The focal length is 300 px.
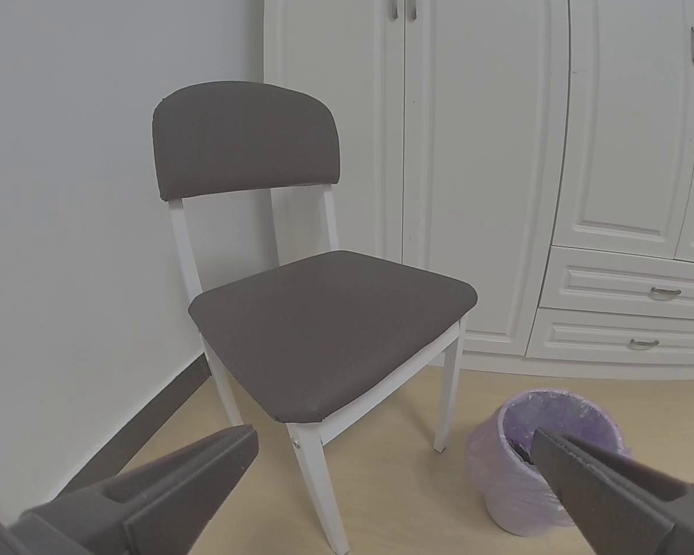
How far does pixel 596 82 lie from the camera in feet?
1.58

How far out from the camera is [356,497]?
55.6 cm

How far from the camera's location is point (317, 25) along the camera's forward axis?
0.65 meters

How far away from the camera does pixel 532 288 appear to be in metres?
0.73

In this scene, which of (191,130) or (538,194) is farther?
(538,194)

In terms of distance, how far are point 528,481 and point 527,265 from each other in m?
0.55

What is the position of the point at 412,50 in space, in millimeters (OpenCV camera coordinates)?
(142, -552, 609)

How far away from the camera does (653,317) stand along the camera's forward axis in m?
0.61

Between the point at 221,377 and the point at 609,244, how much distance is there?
3.289 feet

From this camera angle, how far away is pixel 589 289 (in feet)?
2.18

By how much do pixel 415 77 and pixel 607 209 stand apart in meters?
0.59

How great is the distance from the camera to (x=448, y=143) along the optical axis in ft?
2.20

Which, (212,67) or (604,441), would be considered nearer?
(604,441)

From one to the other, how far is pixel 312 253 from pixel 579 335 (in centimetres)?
85.7

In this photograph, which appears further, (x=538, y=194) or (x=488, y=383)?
(x=488, y=383)

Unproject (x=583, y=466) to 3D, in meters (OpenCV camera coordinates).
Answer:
(0.056, 0.046, 0.050)

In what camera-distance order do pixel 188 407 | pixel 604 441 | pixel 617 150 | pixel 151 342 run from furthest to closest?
1. pixel 188 407
2. pixel 151 342
3. pixel 617 150
4. pixel 604 441

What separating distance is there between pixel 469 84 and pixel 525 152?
0.21m

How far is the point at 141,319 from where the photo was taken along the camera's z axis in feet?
2.35

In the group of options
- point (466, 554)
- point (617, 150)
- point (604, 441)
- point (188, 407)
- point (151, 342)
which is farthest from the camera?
point (188, 407)

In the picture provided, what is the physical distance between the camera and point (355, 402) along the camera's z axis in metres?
0.34

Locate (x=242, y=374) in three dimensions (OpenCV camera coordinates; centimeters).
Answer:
(-11.3, 10.2, 30.7)

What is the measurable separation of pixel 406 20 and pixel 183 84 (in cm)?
62.1
